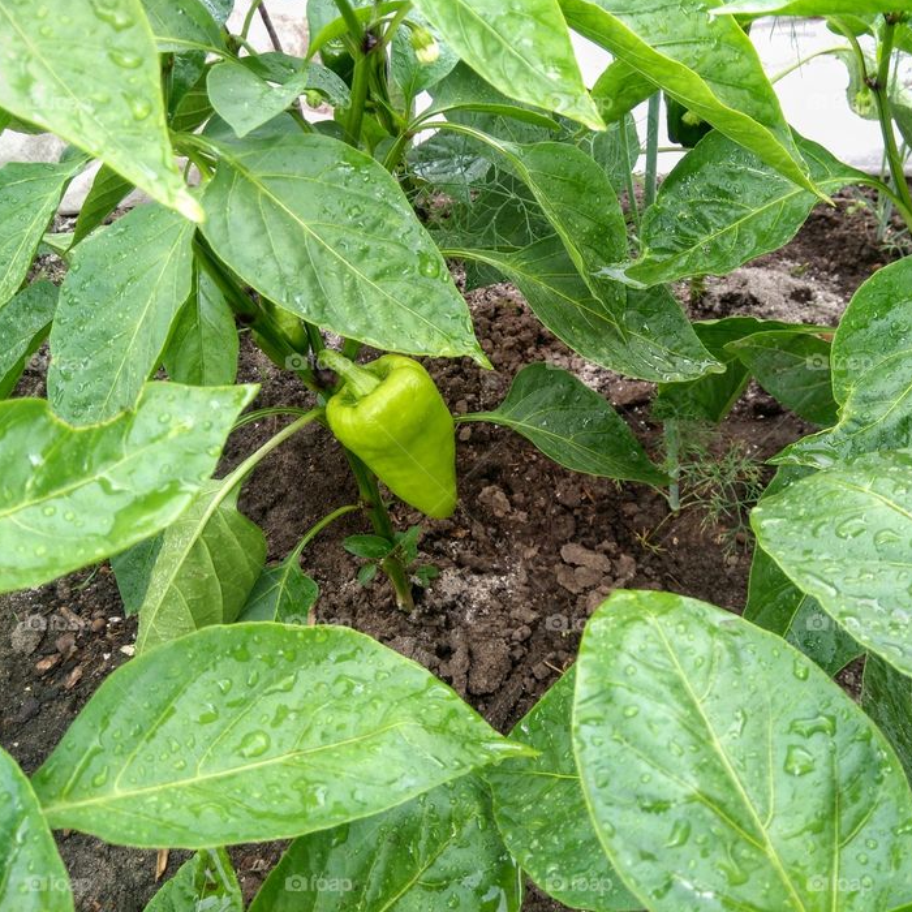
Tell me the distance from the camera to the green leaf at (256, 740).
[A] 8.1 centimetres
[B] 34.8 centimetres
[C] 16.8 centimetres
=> B
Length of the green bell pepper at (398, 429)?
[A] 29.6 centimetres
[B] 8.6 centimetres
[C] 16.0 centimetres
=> B
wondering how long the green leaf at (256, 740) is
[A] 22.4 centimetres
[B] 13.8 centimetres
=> B
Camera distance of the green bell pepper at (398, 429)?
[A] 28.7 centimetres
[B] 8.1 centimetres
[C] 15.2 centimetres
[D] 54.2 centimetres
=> D
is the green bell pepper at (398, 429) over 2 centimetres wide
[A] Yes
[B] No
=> A
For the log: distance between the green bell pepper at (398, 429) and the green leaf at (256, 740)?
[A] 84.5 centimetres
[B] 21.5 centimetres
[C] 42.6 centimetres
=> B
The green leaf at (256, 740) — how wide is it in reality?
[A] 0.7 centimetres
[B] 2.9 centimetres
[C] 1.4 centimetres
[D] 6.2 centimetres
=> D
